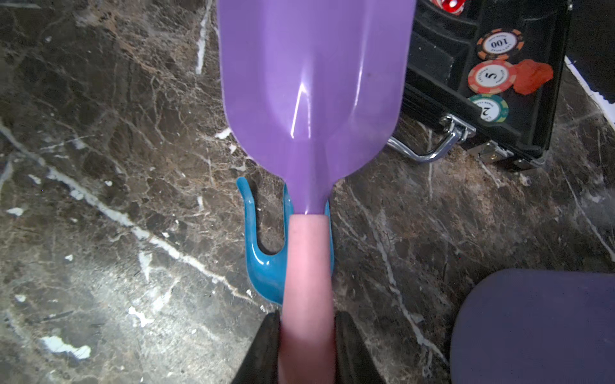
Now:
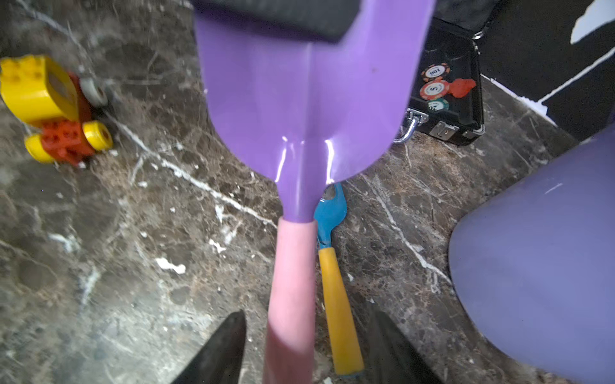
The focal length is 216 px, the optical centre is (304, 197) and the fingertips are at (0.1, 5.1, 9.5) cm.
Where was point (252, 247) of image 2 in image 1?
[193, 318]
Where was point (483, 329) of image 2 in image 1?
out of view
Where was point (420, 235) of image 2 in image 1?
[423, 300]
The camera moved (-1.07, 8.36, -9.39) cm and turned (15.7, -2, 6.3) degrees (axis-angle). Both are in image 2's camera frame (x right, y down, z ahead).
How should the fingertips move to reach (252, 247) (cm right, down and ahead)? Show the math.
Match in image 1: (193, 318)
Lens distortion: small
Without the rotation = (193, 318) rotated by (-15.7, 2, -6.3) degrees = (198, 424)
Parallax in y = 424 - 247 = 177 px
Pixels from centre = 424 - 197 = 227 px
Depth = (focal length × move down - pixels from centre × move ahead) / parallax = (216 × 8.36 - 227 × (-9.39)) / 177 = (1805.76 - (-2131.53)) / 177 = 3937.29 / 177 = 22.2 cm
Right of the camera ≈ -5.4 cm
Down from the camera ≈ 4.8 cm
From the fingertips = (right, down, depth) - fingertips = (-5.4, 4.8, 22.2) - (0.1, 5.1, 9.5) = (-5.5, -0.3, 12.7) cm
Between the fingers? no
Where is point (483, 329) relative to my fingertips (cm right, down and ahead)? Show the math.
Match in image 1: out of view, so can't triangulate
Depth by eye ≈ 21.2 cm
Right of the camera ≈ 17.7 cm
Down from the camera ≈ 12.1 cm
From the fingertips = (right, down, depth) - fingertips = (17.7, 12.1, 21.2) - (0.1, 5.1, 9.5) = (17.6, 7.0, 11.7) cm
Between the fingers? no
